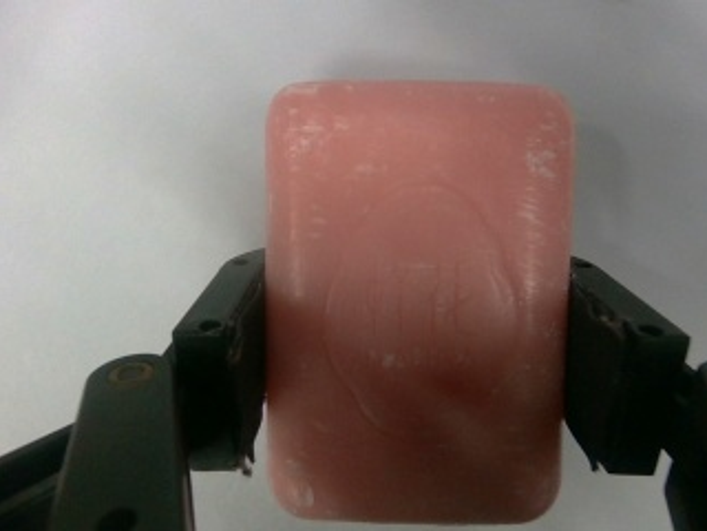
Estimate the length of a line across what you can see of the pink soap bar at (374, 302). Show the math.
Physical size ≈ 4.7 cm
Edge pixels: (268, 302), (566, 302)
Size in pixels = 566 − 268 = 298 px
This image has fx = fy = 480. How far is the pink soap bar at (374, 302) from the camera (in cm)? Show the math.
Distance from the camera = focal length × physical size / size in pixels = 480 × 4.7 / 298 = 7.6 cm
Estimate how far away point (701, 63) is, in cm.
11.1
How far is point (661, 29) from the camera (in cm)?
11.0
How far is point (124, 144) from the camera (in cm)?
11.4
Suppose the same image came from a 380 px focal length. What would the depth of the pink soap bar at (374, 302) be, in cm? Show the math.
Distance from the camera = focal length × physical size / size in pixels = 380 × 4.7 / 298 = 6.0 cm
